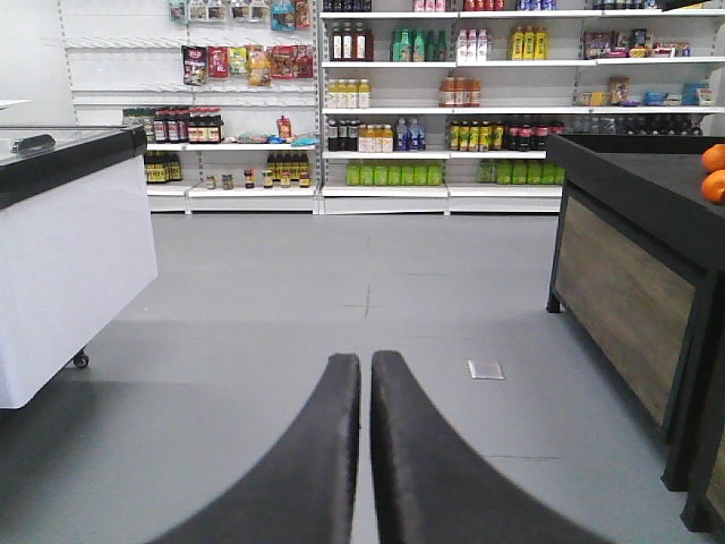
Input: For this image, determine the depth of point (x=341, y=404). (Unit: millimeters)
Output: 93 millimeters.
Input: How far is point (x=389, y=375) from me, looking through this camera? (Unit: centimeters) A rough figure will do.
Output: 10 centimeters.
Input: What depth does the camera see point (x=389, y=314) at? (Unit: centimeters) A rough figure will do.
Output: 240 centimeters.
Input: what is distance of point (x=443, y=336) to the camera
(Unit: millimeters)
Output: 2207 millimeters.
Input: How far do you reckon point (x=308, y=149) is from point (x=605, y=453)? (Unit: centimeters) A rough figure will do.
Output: 290 centimeters.
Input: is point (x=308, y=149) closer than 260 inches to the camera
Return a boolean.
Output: True
